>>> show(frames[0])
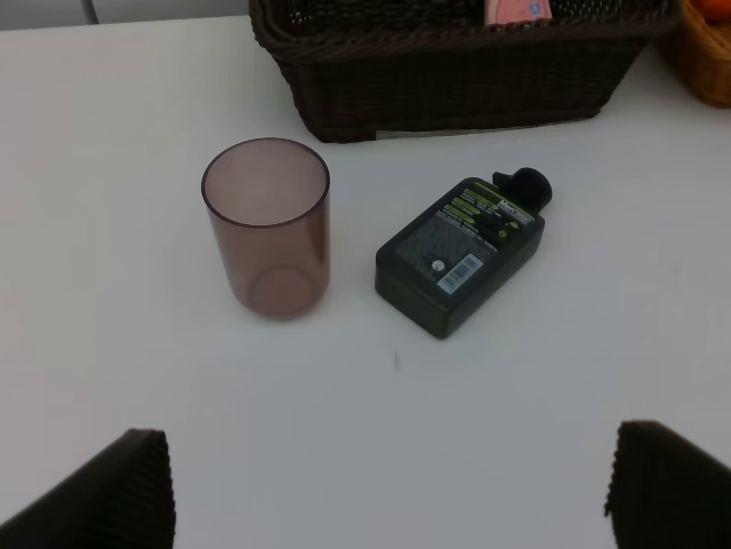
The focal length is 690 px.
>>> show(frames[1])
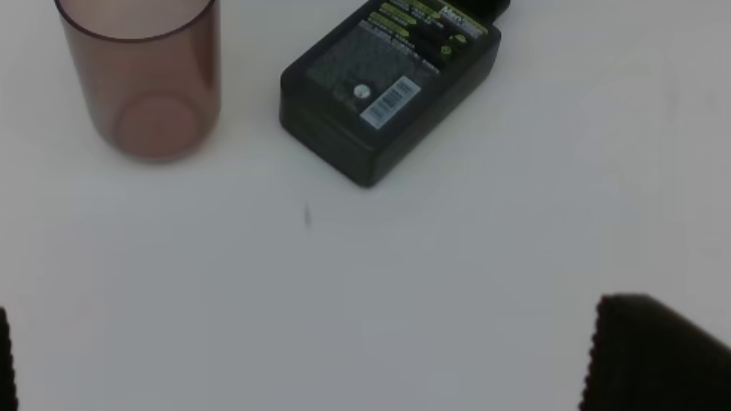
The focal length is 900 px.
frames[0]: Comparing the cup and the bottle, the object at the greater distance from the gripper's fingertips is the bottle.
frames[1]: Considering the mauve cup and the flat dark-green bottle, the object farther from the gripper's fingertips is the flat dark-green bottle.
